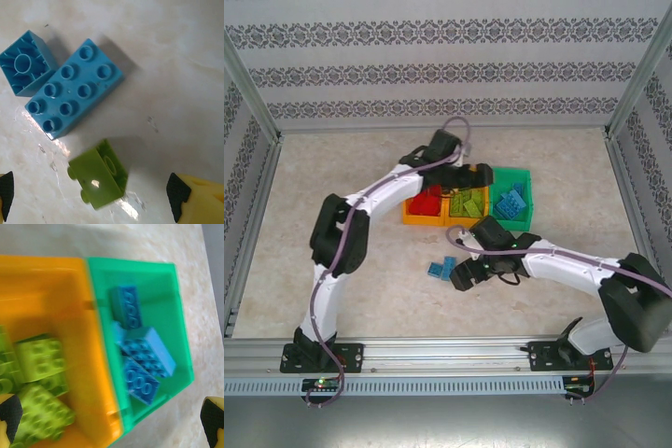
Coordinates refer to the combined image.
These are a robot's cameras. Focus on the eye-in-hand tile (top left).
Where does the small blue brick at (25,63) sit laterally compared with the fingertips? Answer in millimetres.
left by 44 millimetres

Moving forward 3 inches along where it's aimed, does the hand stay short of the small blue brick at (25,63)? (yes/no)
no

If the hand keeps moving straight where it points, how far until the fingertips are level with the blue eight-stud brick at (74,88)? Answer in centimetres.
approx. 4.3 centimetres

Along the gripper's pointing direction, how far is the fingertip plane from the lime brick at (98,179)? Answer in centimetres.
approx. 0.7 centimetres

